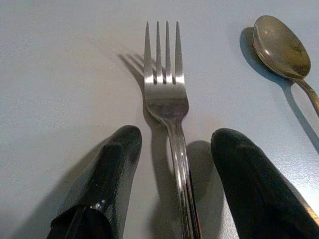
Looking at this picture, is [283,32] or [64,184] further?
[283,32]

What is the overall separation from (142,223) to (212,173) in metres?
0.040

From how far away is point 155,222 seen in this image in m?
0.087

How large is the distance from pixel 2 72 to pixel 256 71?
0.167m

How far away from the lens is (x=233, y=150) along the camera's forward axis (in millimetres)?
80

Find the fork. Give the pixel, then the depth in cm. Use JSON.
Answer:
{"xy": [168, 99], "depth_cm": 12.6}

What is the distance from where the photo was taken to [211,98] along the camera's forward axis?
12.6 cm

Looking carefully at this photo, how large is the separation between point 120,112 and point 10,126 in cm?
5.7

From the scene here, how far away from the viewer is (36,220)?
84mm

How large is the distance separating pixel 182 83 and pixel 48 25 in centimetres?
10.9

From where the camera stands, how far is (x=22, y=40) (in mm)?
137

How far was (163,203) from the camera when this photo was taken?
0.297 ft

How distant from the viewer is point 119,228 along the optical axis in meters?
0.073

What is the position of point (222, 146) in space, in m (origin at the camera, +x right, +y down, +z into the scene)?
(0.028, 0.013, 0.092)

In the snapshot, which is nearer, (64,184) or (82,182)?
(82,182)

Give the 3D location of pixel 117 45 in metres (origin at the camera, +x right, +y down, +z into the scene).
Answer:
(-0.031, -0.052, 0.142)

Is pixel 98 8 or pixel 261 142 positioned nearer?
pixel 261 142

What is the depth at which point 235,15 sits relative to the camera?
0.588 ft
